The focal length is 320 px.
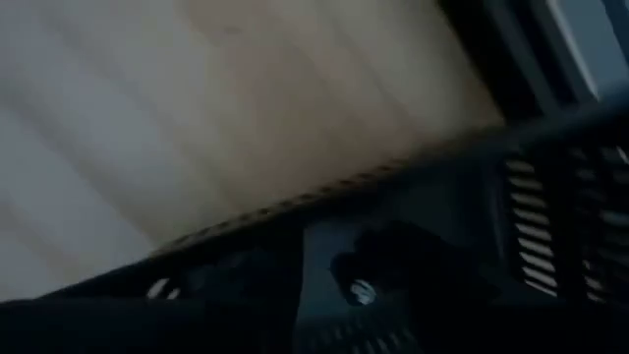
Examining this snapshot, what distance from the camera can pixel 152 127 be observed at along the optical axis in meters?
0.105

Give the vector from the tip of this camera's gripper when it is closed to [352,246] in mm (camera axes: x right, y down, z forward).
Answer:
(3, 8, 16)

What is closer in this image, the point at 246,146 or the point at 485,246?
the point at 246,146

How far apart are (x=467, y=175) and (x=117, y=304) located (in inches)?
4.92

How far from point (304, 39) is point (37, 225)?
10.8 cm

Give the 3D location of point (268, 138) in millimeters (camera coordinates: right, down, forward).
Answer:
(-17, -14, 113)

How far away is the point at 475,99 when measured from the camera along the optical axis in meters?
0.124

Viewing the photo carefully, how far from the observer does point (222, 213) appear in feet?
0.377

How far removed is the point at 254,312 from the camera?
0.185 ft

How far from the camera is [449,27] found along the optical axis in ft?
0.382

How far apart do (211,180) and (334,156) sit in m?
0.045

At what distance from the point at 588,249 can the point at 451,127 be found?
0.064 meters

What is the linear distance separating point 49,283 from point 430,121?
0.488 ft

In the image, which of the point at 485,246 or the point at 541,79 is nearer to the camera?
the point at 541,79

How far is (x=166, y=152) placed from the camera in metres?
0.108

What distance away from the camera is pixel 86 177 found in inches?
4.11

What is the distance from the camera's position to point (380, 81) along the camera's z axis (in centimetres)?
11.6

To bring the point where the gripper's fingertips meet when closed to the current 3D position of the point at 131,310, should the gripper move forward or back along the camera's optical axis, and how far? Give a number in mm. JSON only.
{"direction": "back", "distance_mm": 74}

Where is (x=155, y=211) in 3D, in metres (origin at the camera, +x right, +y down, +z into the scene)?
(-0.057, 0.012, 0.111)

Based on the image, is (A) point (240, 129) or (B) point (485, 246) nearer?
(A) point (240, 129)

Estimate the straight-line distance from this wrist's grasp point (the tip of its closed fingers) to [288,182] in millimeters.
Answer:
28

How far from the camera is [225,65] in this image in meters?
0.106

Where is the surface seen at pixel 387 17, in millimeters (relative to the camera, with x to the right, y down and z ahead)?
(25, -57, 112)

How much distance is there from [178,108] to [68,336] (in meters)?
0.082

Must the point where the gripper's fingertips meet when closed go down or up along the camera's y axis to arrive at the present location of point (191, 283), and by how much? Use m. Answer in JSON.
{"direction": "down", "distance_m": 0.018}
